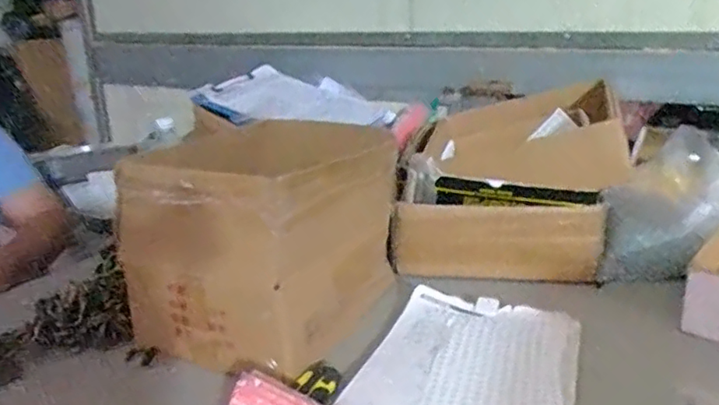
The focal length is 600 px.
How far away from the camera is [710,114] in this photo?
100.2 centimetres

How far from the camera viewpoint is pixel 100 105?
2287mm

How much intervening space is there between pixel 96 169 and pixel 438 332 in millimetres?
1013

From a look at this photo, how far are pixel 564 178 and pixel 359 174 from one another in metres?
0.370

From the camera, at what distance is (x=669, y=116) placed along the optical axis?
1.011m

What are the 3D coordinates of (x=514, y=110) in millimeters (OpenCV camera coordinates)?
(268, -158, 1031)

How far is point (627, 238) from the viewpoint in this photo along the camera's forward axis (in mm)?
937

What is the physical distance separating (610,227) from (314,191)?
0.532 metres

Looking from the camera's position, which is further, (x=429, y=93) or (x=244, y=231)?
(x=429, y=93)

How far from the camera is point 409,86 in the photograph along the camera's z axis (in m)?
1.250

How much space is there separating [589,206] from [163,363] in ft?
2.046

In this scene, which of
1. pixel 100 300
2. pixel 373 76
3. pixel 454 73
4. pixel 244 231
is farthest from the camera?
pixel 373 76

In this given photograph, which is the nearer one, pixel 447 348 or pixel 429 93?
pixel 447 348

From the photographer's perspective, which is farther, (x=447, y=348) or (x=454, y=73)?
(x=454, y=73)

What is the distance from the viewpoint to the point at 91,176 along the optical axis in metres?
1.449

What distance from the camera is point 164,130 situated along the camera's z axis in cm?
117.6

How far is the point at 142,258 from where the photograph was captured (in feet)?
2.438

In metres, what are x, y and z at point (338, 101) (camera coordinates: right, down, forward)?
(-0.045, -0.210, 1.244)

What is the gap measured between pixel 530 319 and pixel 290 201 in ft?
1.205

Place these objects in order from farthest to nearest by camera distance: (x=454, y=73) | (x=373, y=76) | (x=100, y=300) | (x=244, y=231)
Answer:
(x=373, y=76) > (x=454, y=73) > (x=100, y=300) > (x=244, y=231)

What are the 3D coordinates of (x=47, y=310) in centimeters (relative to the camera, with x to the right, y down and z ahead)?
(-42.3, 14.6, 81.1)

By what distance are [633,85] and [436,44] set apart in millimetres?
357

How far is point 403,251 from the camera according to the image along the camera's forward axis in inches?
37.37
